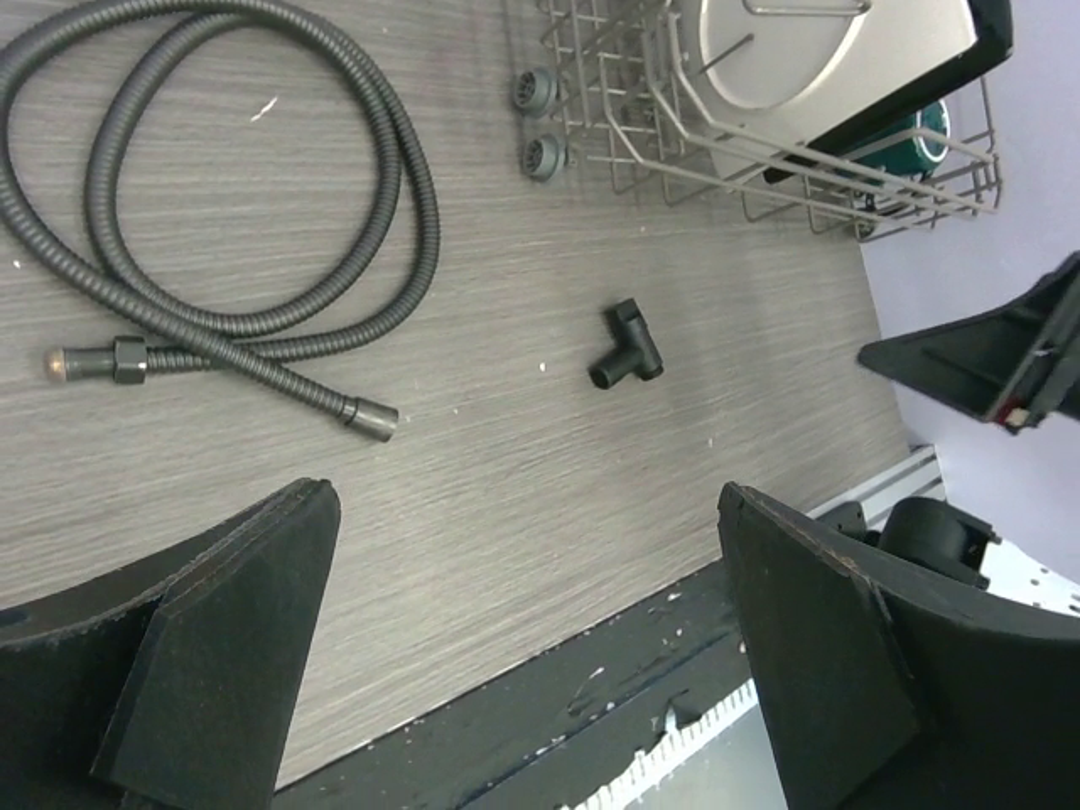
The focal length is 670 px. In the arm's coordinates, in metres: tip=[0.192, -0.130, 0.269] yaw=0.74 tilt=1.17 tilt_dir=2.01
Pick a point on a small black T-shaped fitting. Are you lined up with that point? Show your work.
Small black T-shaped fitting: pixel (635, 355)
Spot straight below the gripper: (257, 518)
Gap right in the picture ≈ 0.260 m
Gap up in the picture ≈ 0.126 m
Picture right, in the arm's axes = (cos(yaw), sin(yaw)) = (cos(0.74), sin(0.74)) = (0.738, 0.674)
Picture up, in the arm's axes = (-sin(yaw), cos(yaw)) = (-0.674, 0.738)
Move = gap right * picture right + gap up * picture up = 0.260 * (0.738, 0.674) + 0.126 * (-0.674, 0.738) = (0.107, 0.268) m
Goal = tip + move = (0.192, -0.130) + (0.107, 0.268) = (0.299, 0.138) m
Length of the move = sqrt(0.107^2 + 0.268^2) = 0.289 m
Lined up (within 0.02 m)? 0.289 >= 0.02, so no
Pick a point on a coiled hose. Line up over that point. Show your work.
Coiled hose: pixel (211, 338)
Spot straight below the gripper: (257, 518)
Gap right in the picture ≈ -0.034 m
Gap up in the picture ≈ 0.088 m
Picture right, in the arm's axes = (cos(yaw), sin(yaw)) = (cos(0.74), sin(0.74)) = (0.738, 0.674)
Picture up, in the arm's axes = (-sin(yaw), cos(yaw)) = (-0.674, 0.738)
Move = gap right * picture right + gap up * picture up = -0.034 * (0.738, 0.674) + 0.088 * (-0.674, 0.738) = (-0.084, 0.042) m
Goal = tip + move = (0.192, -0.130) + (-0.084, 0.042) = (0.108, -0.088) m
Length of the move = sqrt((-0.084)^2 + 0.042^2) = 0.094 m
Lined up to begin with (within 0.02 m)? 0.094 >= 0.02, so no
